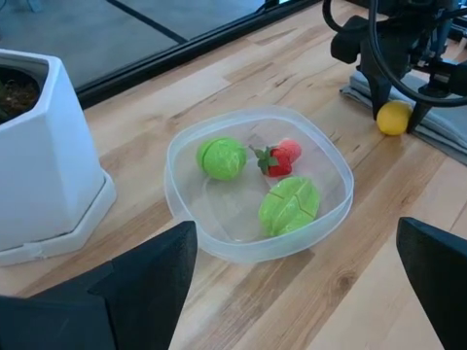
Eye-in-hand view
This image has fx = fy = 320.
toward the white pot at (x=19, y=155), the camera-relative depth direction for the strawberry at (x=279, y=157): closer
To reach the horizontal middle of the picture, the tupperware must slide left.
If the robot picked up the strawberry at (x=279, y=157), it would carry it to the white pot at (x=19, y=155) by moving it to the left in the frame.
